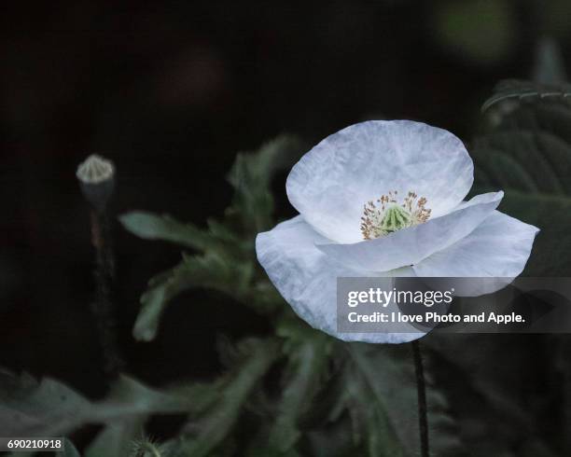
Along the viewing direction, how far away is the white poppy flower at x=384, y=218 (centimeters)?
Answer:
The depth is 32 centimeters.
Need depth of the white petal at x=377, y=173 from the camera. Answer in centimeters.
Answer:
Around 32 centimeters.
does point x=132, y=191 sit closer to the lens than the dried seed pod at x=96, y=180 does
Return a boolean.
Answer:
False
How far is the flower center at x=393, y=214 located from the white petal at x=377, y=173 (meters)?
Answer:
My estimate is 0.01 meters.
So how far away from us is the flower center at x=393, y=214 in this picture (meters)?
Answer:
The camera is 0.32 meters from the flower center at x=393, y=214.
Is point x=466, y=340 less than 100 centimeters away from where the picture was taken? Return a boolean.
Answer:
True
